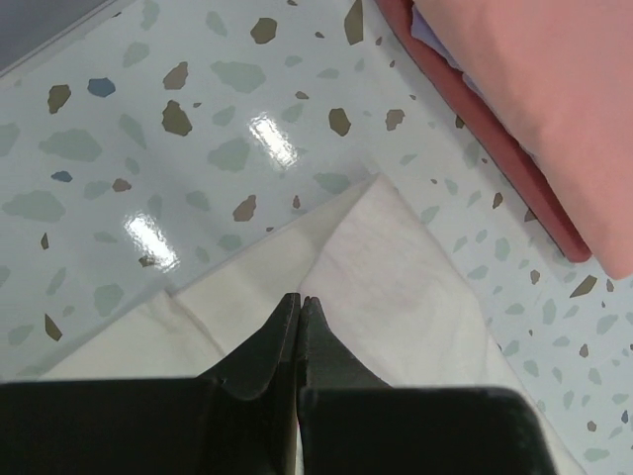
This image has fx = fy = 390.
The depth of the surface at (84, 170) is 240 millimeters.
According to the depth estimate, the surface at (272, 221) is 261 millimeters from the camera.
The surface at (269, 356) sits 87 millimeters from the camera.
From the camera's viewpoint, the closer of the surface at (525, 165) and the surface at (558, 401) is the surface at (525, 165).
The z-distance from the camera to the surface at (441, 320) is 276 millimeters.
